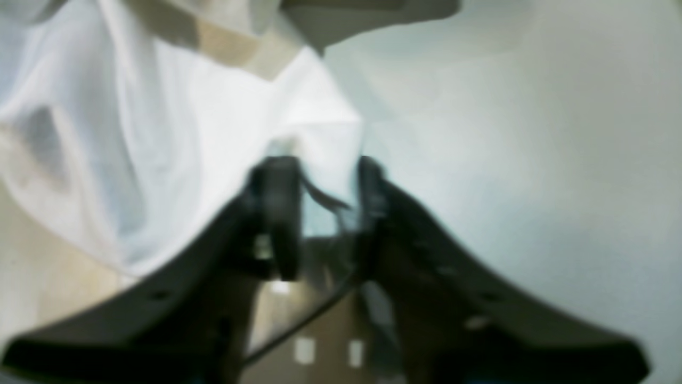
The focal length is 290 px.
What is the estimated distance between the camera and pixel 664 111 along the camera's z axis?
0.347 ft

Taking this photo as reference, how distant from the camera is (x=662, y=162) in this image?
10.5 centimetres

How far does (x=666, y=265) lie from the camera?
0.335 feet
